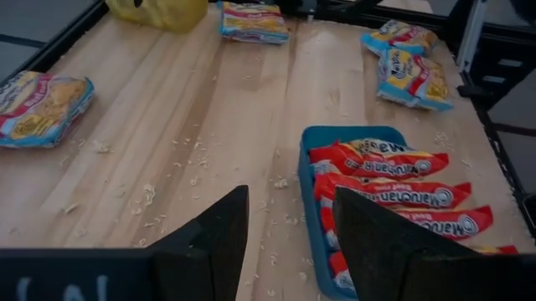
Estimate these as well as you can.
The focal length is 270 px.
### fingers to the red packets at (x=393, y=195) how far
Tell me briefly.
approx 0.162 m

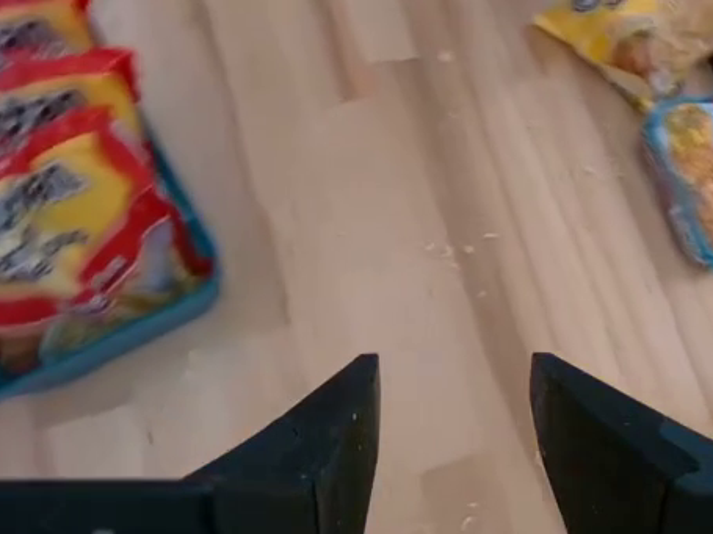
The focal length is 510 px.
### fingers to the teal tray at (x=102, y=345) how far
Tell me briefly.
approx 0.184 m

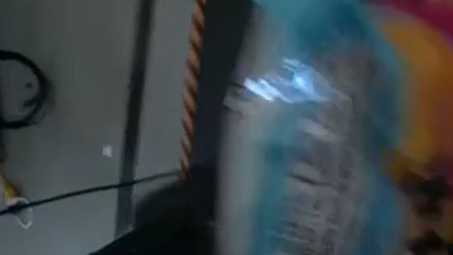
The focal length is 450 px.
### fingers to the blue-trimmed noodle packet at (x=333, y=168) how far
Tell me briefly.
approx 0.034 m

